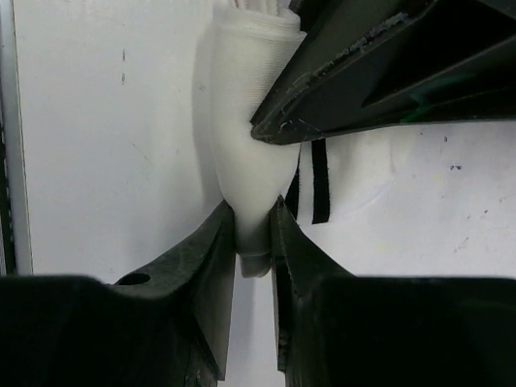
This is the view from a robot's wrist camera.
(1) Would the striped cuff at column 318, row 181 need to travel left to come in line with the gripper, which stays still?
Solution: yes
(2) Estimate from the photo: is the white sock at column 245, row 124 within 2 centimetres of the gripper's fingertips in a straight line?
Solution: no
